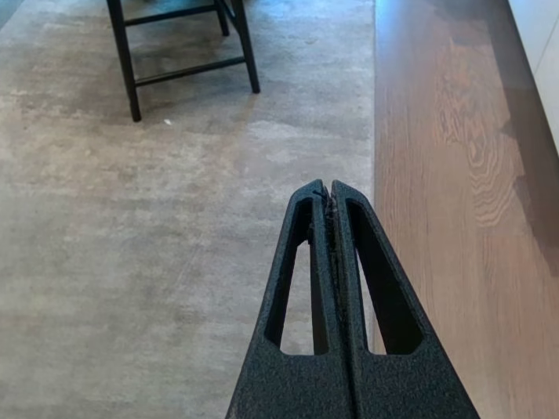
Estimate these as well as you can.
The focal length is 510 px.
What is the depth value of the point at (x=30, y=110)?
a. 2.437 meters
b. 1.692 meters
b
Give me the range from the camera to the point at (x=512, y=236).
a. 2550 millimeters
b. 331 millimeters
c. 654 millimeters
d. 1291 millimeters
d
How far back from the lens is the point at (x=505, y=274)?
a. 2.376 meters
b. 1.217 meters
b
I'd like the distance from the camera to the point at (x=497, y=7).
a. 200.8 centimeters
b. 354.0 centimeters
a
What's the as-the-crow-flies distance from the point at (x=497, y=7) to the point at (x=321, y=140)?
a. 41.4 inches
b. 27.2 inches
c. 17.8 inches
a
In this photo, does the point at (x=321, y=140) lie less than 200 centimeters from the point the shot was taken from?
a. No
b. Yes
b
